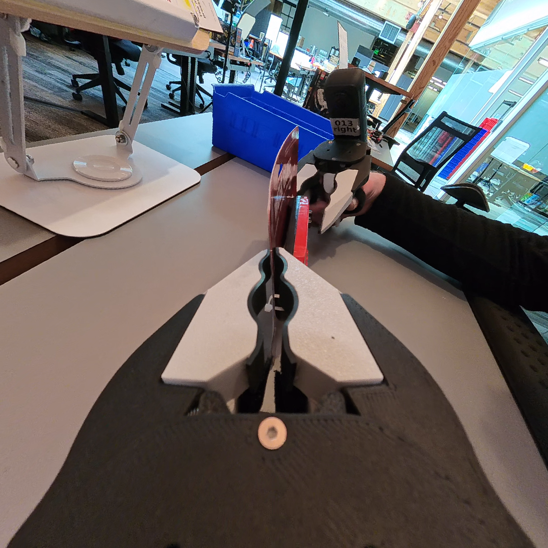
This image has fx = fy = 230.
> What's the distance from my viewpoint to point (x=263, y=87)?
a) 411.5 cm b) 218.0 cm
a
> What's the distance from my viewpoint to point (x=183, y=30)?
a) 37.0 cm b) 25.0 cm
b
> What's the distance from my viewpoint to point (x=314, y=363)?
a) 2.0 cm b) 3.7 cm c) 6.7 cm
c
